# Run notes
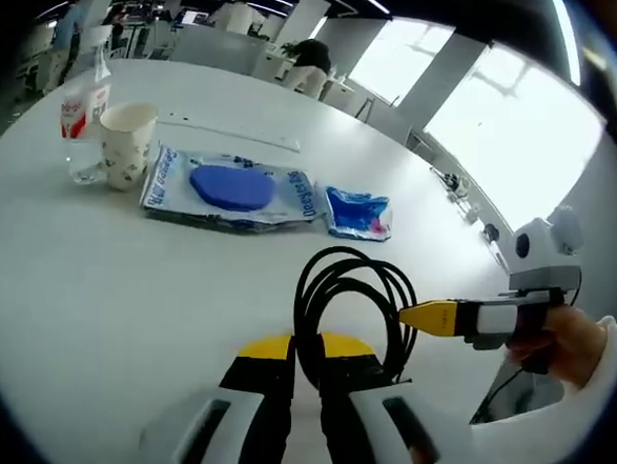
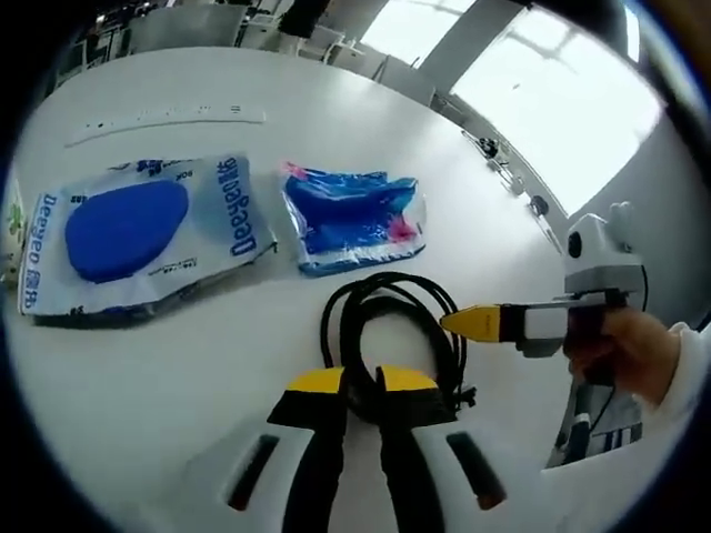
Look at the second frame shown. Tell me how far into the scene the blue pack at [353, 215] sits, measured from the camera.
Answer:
About 19.2 centimeters
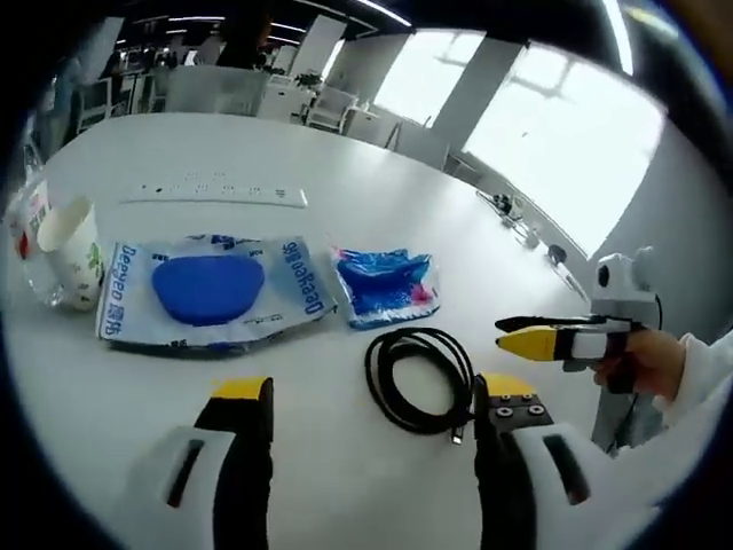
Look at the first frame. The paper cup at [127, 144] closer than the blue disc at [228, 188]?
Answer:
Yes
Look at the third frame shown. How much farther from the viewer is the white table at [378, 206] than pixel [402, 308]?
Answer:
About 18.2 centimeters
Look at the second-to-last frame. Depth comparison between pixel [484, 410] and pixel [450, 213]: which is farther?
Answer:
Pixel [450, 213]
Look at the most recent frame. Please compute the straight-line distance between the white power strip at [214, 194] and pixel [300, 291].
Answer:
About 21.3 centimeters
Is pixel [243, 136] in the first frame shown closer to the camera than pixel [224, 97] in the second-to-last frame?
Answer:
No
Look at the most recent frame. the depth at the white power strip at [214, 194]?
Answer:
About 27.4 centimeters
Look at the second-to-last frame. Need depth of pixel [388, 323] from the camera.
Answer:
About 16.6 centimeters
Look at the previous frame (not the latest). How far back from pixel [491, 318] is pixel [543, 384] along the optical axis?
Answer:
About 9.1 centimeters
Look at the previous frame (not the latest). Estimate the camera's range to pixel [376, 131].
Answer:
About 36.4 centimeters
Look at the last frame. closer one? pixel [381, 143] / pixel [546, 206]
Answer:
Pixel [546, 206]
